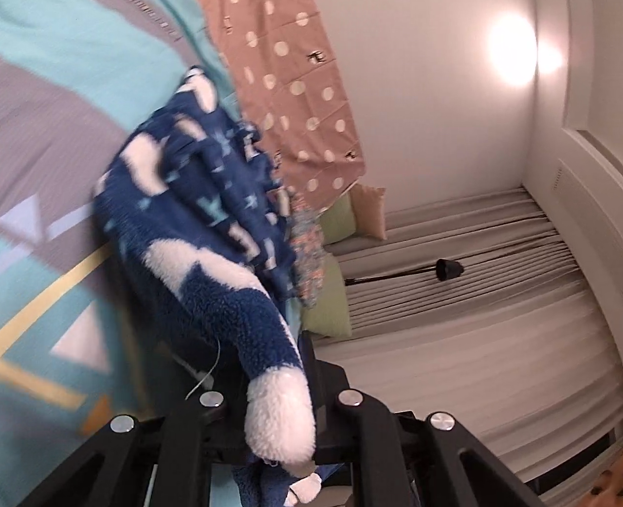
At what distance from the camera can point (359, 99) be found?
4.798 feet

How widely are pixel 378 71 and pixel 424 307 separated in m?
1.316

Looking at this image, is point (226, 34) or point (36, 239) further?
point (226, 34)

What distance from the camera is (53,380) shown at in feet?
0.349

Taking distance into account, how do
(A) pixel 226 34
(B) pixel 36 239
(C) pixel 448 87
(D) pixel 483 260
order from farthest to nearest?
(D) pixel 483 260, (C) pixel 448 87, (A) pixel 226 34, (B) pixel 36 239

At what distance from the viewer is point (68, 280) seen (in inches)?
5.55

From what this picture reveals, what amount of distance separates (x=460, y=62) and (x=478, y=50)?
153mm

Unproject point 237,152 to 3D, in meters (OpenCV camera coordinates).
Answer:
(-0.116, -0.164, 0.453)

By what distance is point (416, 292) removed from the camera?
168.3 cm

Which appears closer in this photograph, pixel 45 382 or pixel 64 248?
pixel 45 382

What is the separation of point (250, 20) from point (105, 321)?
1166 millimetres

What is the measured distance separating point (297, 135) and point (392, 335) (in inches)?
44.68

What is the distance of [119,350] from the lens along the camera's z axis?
160 mm

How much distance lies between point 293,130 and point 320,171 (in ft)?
0.945

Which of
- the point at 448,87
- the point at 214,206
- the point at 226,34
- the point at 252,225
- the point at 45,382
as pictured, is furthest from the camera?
the point at 448,87

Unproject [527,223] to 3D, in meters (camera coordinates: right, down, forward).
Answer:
(1.580, -0.234, 1.754)

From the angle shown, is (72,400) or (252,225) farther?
(252,225)

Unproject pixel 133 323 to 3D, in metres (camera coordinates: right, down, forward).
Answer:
(-0.124, 0.049, 0.179)

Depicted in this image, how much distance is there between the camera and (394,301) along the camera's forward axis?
168.5 centimetres

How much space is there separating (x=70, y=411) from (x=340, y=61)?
160.9 cm

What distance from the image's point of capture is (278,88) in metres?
1.111

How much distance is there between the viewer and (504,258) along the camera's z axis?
5.374 feet

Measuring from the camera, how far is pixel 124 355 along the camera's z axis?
162 mm
